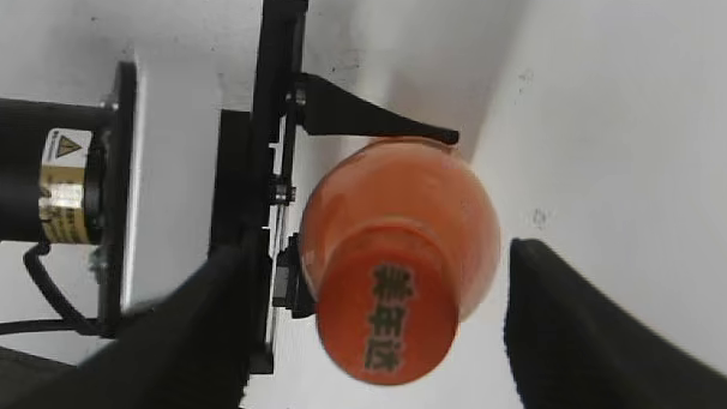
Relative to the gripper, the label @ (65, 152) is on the left.
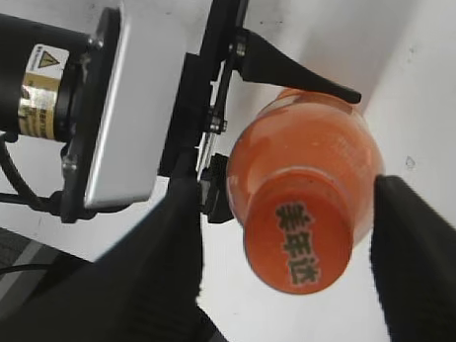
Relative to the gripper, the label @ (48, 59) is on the left.
